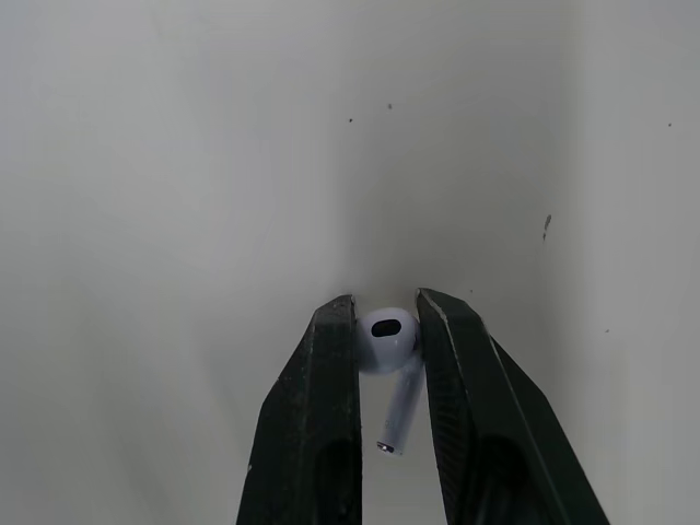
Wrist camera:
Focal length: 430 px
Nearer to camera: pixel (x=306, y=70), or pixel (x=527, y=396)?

pixel (x=527, y=396)

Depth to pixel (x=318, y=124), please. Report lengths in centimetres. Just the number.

9.5

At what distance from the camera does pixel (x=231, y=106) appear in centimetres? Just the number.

9.2

